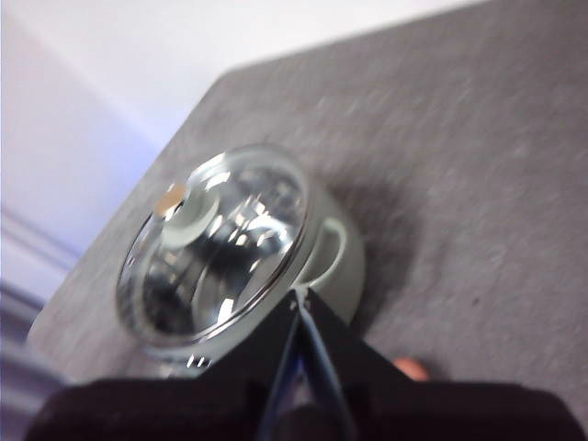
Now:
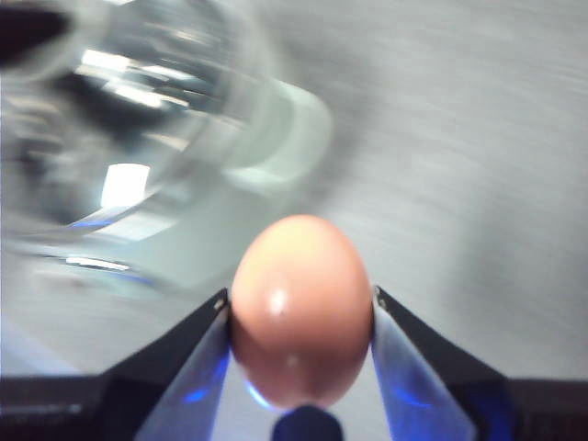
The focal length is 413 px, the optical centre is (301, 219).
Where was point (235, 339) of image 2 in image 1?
on the gripper
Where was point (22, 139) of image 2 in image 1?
[163, 281]
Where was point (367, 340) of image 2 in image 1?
on the gripper
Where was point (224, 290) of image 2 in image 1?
on the gripper
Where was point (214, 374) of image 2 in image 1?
on the gripper
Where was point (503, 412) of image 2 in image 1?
on the gripper
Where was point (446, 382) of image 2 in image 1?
on the gripper
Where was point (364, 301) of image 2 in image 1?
moved
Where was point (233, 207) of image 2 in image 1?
hidden
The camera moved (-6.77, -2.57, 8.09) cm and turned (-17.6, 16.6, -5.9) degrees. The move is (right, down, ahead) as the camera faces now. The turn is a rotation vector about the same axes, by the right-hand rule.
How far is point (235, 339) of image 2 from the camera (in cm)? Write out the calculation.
Match in image 1: it moves with the camera, so can't triangulate
Depth ≈ 11.4 cm
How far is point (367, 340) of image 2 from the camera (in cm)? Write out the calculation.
Match in image 1: it moves with the camera, so can't triangulate
Depth ≈ 11.5 cm
